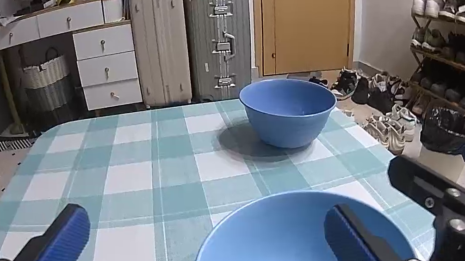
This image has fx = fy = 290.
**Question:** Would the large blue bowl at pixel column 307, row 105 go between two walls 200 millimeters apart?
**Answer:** yes

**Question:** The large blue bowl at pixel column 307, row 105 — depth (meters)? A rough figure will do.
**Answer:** About 0.52 meters from the camera.

